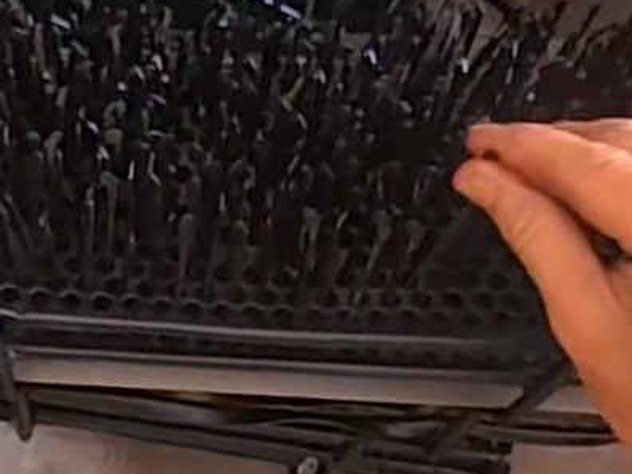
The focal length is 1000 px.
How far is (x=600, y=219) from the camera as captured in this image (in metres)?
0.301

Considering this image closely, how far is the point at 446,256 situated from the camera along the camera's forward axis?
16.21 inches

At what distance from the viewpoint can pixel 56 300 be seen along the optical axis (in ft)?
1.225

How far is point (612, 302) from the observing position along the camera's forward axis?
30.4cm

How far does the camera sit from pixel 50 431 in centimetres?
77.3

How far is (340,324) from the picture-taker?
15.55 inches

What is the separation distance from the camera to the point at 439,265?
0.411 m

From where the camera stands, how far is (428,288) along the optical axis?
40.7 cm
